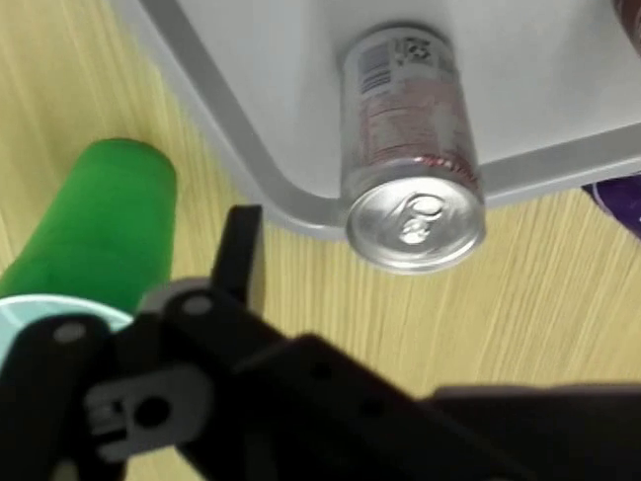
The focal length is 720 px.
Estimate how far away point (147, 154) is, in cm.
38.6
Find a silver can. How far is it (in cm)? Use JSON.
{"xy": [409, 117], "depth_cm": 28.0}
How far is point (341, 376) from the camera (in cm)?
8.8
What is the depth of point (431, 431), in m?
0.08
